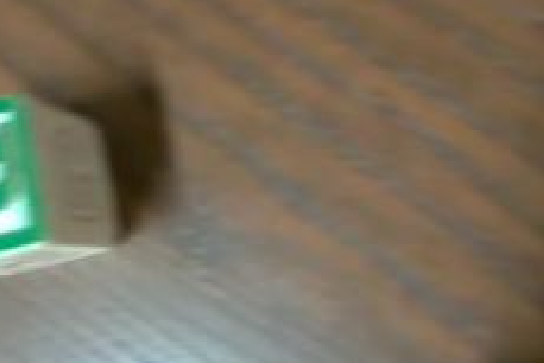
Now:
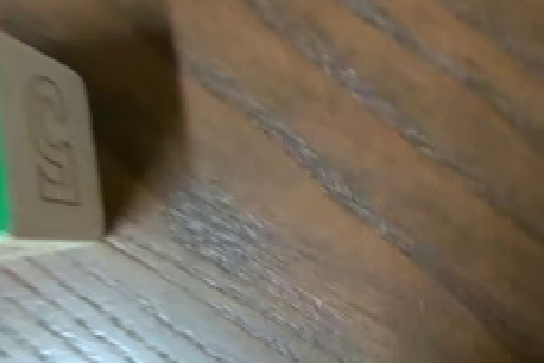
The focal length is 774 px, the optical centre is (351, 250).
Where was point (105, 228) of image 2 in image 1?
[117, 238]
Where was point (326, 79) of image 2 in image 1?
[275, 114]
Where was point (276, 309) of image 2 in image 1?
[248, 291]
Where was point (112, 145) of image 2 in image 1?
[120, 176]
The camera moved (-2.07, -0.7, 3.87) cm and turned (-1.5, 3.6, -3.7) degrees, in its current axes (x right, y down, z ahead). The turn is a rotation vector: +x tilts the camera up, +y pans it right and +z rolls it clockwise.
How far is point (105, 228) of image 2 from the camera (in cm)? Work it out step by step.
Match in image 1: (117, 238)
Lens distortion: small
Corrected for the turn = (117, 238) rotated by (1.5, -3.6, 3.7) degrees = (65, 200)
Parallax in x = 65 - 105 = -40 px
Pixels from centre = 65 - 351 = -286 px
Depth = (focal length * move right - pixels from centre * move ahead) / parallax = (774 * (-2.07) - (-286) * 3.87) / (-40) = (-1602.18 - (-1106.82)) / (-40) = -495.36 / (-40) = 12.4 cm
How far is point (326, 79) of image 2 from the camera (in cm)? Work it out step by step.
Match in image 1: (275, 114)
Lens distortion: small
Corrected for the turn = (275, 114) rotated by (1.5, -3.6, 3.7) degrees = (235, 86)
Parallax in x = 235 - 326 = -91 px
Pixels from centre = 235 - 351 = -116 px
Depth = (focal length * move right - pixels from centre * move ahead) / parallax = (774 * (-2.07) - (-116) * 3.87) / (-91) = (-1602.18 - (-448.92)) / (-91) = -1153.26 / (-91) = 12.7 cm
